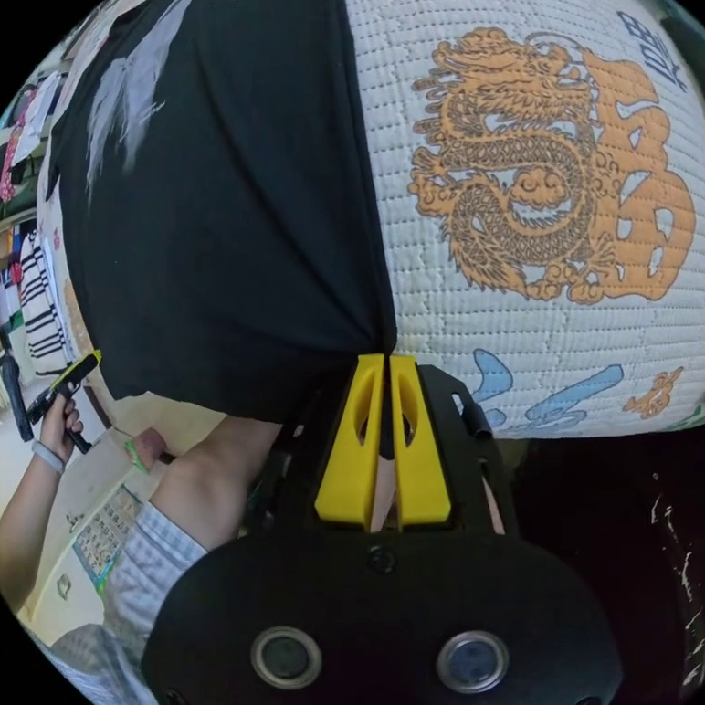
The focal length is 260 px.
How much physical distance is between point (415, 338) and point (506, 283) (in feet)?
0.162

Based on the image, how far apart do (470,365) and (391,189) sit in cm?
8.9

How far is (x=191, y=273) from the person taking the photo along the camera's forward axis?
0.469 ft

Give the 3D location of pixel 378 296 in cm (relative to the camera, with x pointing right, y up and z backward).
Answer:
(1.2, 2.6, -11.6)

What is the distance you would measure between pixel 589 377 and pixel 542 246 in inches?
2.97

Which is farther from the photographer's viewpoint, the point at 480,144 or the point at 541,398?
the point at 541,398

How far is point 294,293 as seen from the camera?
131 mm

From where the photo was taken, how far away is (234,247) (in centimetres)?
12.8

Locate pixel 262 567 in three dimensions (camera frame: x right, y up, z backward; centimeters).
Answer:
(-2.1, -4.5, -4.2)

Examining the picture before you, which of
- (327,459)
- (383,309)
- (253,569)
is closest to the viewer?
(253,569)

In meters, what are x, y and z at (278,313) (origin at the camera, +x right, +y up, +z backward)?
(-0.041, 0.021, -0.138)

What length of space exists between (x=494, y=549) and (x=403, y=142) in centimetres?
13.8

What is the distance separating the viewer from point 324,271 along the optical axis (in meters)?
0.120

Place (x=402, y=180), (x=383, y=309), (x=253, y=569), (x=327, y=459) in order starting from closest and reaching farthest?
(x=253, y=569) < (x=327, y=459) < (x=402, y=180) < (x=383, y=309)

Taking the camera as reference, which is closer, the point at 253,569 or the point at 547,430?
the point at 253,569

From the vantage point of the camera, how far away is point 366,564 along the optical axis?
42 mm

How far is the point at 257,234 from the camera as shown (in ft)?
0.398

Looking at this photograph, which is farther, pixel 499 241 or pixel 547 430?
pixel 547 430

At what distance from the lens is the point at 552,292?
3.52 inches

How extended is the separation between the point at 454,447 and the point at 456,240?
0.081m

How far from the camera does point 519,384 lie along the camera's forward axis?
0.113 metres

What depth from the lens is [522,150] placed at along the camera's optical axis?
0.069 meters

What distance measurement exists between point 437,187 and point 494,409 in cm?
11.5
